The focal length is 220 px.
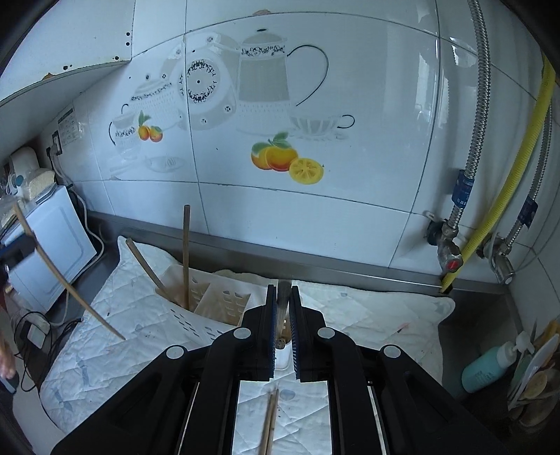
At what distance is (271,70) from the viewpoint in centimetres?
20.1

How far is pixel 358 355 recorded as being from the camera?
0.06 meters

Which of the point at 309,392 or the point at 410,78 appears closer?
the point at 410,78

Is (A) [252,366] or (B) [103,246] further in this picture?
(B) [103,246]

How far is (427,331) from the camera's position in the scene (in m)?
0.33

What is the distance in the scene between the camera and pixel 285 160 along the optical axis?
273 mm

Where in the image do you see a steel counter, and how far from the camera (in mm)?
[350, 271], 335 mm

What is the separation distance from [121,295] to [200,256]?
0.24 meters

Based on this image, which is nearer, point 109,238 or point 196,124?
point 196,124

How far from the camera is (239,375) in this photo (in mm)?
65

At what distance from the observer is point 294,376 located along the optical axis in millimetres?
295

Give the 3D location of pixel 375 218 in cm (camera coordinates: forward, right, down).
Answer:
(28.8, 13.7, -2.8)

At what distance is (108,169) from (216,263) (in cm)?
35.4

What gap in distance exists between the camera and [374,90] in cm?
18.6

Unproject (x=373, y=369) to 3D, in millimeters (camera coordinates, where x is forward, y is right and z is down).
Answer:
(65, 36, 49)

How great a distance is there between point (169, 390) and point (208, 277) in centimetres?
25.3

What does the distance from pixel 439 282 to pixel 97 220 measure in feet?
2.90

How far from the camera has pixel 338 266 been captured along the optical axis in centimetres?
34.3

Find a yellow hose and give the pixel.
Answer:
[507, 185]
